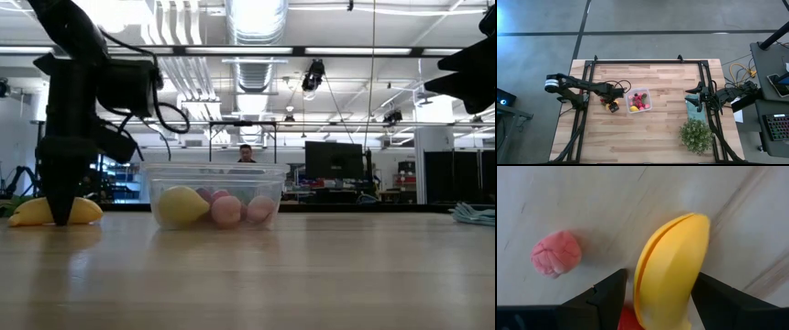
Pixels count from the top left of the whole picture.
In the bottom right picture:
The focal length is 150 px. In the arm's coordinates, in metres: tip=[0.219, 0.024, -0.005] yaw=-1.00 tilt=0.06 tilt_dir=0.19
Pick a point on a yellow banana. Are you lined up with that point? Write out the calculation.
Yellow banana: pixel (672, 270)
Where the gripper would land: (657, 275)
Offset right in the picture ≈ 0.004 m
Offset up in the picture ≈ 0.017 m
Picture right, in the arm's axes = (cos(yaw), sin(yaw)) = (cos(-1.00), sin(-1.00)) = (0.540, -0.841)
Picture up, in the arm's axes = (-sin(yaw), cos(yaw)) = (0.841, 0.540)
Move = offset right × picture right + offset up × picture up = 0.004 × (0.540, -0.841) + 0.017 × (0.841, 0.540) = (0.016, 0.006) m
New position = tip + move = (0.219, 0.024) + (0.016, 0.006) = (0.235, 0.030) m
Distance to move = √(0.016² + 0.006²) = 0.017 m
Lined up (within 0.02 m)? 0.017 < 0.02, so yes
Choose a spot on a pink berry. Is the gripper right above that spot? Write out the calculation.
Pink berry: pixel (556, 253)
Where the gripper would land: (657, 275)
Offset right in the picture ≈ -0.059 m
Offset up in the picture ≈ 0.024 m
Picture right, in the arm's axes = (cos(yaw), sin(yaw)) = (cos(-1.00), sin(-1.00)) = (0.540, -0.841)
Picture up, in the arm's axes = (-sin(yaw), cos(yaw)) = (0.841, 0.540)
Move = offset right × picture right + offset up × picture up = -0.059 × (0.540, -0.841) + 0.024 × (0.841, 0.540) = (-0.012, 0.063) m
New position = tip + move = (0.219, 0.024) + (-0.012, 0.063) = (0.207, 0.087) m
Distance to move = √((-0.012)² + 0.063²) = 0.064 m
Lined up (within 0.02 m)? 0.064 ≥ 0.02, so no
